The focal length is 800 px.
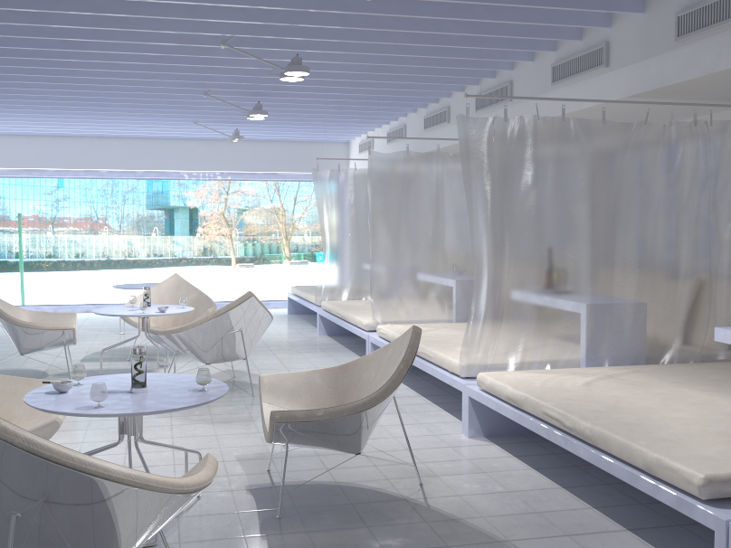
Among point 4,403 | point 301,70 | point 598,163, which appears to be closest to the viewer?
point 4,403

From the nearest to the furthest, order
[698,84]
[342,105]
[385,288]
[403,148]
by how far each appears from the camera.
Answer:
[698,84]
[385,288]
[342,105]
[403,148]

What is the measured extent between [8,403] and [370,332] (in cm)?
365

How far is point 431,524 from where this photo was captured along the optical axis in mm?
3313

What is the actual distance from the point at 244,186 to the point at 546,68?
8.09 metres

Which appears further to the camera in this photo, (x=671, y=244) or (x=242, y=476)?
(x=671, y=244)

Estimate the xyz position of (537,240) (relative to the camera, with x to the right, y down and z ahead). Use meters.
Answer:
(1.01, -0.19, 4.75)

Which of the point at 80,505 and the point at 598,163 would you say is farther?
the point at 598,163

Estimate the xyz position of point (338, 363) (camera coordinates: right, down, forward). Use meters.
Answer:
(-0.24, 0.80, 7.12)

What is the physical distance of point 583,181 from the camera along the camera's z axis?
15.7ft

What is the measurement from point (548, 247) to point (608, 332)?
26.7 inches

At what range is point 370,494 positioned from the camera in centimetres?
368

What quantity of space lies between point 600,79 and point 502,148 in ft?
3.22

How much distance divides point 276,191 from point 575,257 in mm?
9049

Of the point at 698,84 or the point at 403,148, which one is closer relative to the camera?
the point at 698,84

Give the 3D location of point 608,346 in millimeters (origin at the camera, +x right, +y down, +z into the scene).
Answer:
(1479, 443, 4953)

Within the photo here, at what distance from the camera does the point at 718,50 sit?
13.4ft

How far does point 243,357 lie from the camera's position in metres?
6.05

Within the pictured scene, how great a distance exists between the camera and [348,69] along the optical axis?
6.39 metres

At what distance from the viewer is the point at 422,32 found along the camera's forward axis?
16.7 ft

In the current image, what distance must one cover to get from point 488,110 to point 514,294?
2.58 m

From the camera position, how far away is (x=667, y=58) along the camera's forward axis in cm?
448

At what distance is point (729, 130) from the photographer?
5.06 m
